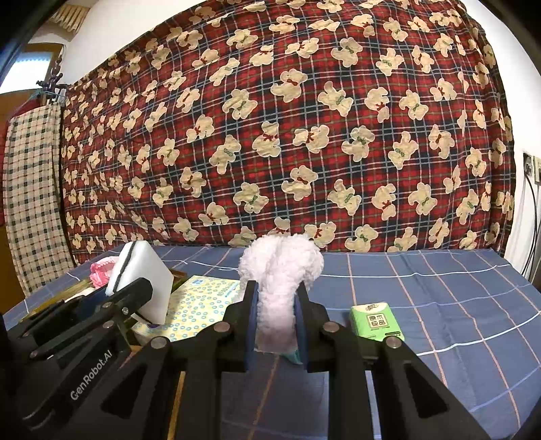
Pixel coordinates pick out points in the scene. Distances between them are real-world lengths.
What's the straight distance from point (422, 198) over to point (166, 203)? About 61.4 cm
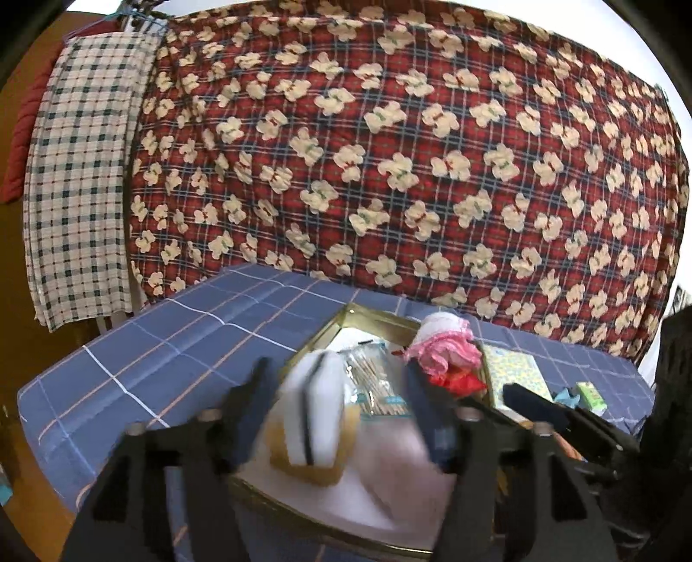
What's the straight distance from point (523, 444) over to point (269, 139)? About 60.4 cm
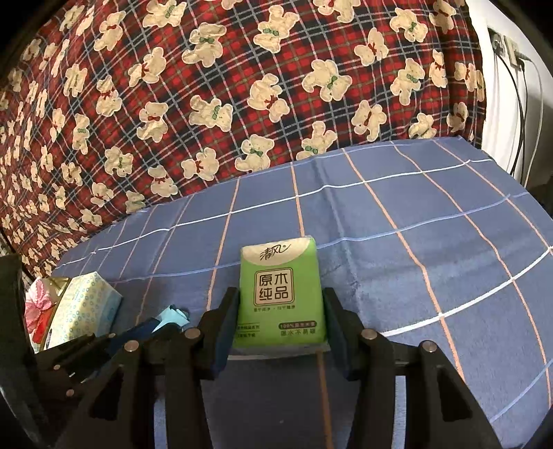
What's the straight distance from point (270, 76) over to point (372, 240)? About 26.6 cm
